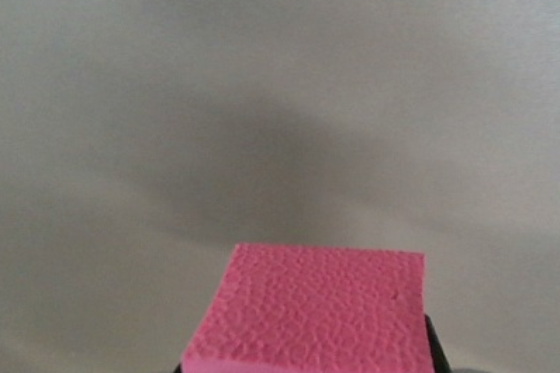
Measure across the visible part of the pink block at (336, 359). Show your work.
True size ≈ 5.5 cm
Edges: (182, 359), (431, 359)
Apparent size = 431 - 182 = 249 px
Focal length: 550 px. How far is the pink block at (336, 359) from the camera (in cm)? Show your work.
Distance from the camera = focal length · true size / apparent size = 550 · 5.5 / 249 = 12.1 cm
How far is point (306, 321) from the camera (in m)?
0.132
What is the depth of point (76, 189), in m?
0.296
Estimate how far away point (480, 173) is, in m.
0.258
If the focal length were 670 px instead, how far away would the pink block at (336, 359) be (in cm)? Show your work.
Distance from the camera = focal length · true size / apparent size = 670 · 5.5 / 249 = 14.8 cm
